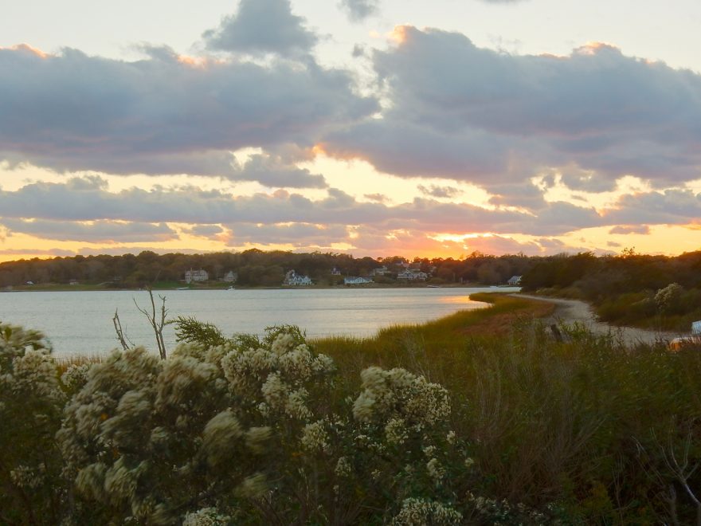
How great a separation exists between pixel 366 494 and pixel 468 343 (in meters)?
12.2

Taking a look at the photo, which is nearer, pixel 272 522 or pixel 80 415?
pixel 80 415

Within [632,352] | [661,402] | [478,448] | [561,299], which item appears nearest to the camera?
[478,448]

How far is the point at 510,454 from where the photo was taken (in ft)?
22.2

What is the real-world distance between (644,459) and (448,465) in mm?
3788

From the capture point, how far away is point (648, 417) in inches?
309

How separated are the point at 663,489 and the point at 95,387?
5716 mm

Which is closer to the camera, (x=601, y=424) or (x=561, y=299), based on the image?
(x=601, y=424)

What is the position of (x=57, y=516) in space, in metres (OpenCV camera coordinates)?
(-1.71, 1.48, 4.41)

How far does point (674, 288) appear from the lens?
34611mm

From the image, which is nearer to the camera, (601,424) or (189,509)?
(189,509)

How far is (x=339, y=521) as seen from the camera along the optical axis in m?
4.54

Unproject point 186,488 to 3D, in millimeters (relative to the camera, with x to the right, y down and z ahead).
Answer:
(-842, 1158, 3903)

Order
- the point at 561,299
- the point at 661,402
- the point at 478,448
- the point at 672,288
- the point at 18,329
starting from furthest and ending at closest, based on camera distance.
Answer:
the point at 561,299 → the point at 672,288 → the point at 661,402 → the point at 478,448 → the point at 18,329

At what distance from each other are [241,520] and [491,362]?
5215mm

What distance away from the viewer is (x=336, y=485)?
470cm

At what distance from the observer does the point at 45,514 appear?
450cm

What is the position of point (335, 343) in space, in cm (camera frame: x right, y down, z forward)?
(-45, 246, 2320)

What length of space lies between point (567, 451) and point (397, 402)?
3049mm

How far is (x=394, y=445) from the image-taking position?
4.39m

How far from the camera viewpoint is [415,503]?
4261 millimetres

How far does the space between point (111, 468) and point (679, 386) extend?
7242 millimetres

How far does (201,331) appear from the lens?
6780 millimetres
